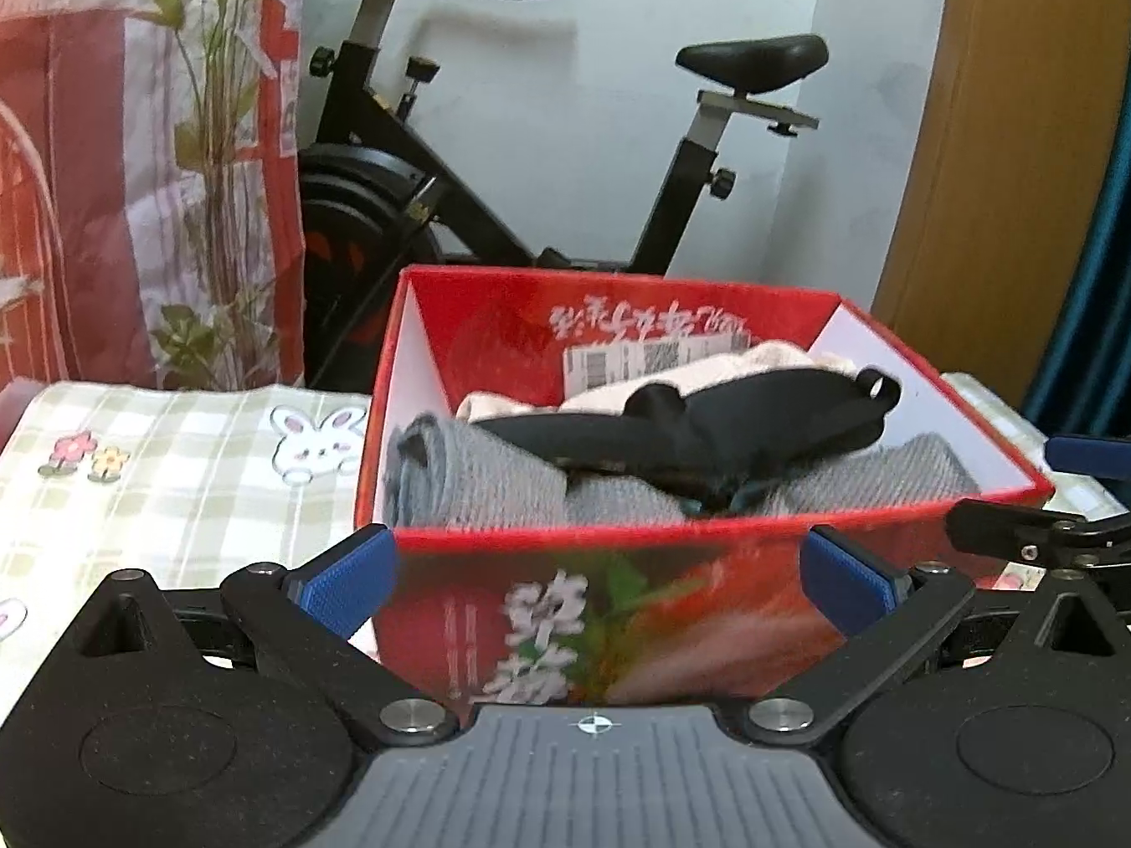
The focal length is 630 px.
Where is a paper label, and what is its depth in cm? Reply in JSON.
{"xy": [649, 357], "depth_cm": 41.6}
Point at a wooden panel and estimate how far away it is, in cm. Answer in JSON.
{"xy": [1017, 69], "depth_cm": 57.1}
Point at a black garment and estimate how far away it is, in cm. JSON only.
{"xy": [691, 423], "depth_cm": 28.9}
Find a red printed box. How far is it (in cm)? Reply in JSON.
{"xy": [609, 620], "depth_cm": 21.0}
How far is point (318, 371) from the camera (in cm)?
110.0
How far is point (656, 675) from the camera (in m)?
0.236
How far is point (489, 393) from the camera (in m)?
0.406
